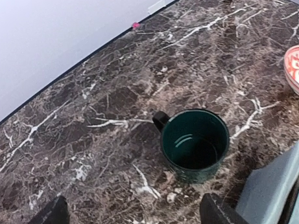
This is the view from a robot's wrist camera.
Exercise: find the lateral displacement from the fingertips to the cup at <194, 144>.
97 millimetres right

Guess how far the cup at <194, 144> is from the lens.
333 millimetres

